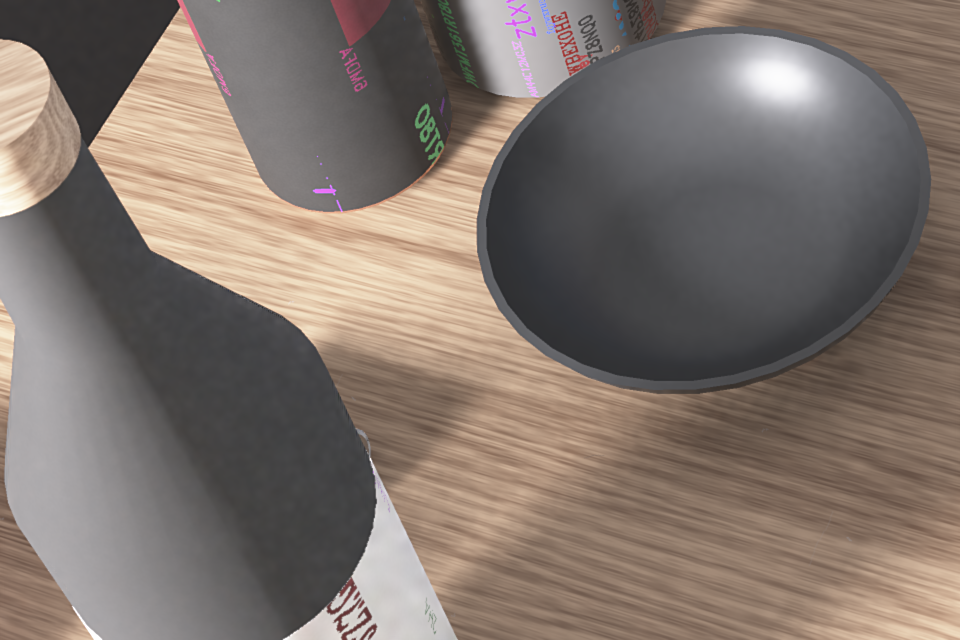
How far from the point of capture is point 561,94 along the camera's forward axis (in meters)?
0.87

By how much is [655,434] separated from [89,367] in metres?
0.28

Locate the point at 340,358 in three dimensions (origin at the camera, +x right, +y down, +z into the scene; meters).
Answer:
(-0.042, 0.012, 0.870)

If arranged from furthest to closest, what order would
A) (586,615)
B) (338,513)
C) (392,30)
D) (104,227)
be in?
1. (392,30)
2. (586,615)
3. (338,513)
4. (104,227)

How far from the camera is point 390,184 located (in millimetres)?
893

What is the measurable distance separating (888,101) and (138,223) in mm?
247

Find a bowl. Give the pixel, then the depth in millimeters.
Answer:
(703,209), 866 millimeters

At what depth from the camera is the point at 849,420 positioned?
0.81 metres

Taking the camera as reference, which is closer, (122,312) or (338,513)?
(122,312)

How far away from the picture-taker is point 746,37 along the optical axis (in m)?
0.87

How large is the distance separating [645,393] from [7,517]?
0.20 m

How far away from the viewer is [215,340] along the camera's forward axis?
1.954 ft

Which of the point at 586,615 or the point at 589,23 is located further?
the point at 589,23

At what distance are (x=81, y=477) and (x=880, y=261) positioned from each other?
0.31 meters

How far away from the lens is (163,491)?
0.60 meters

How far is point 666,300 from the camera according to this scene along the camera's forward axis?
0.85 m

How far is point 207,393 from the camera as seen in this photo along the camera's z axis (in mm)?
593

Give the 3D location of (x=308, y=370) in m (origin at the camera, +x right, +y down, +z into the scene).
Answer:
(-0.037, 0.011, 0.621)
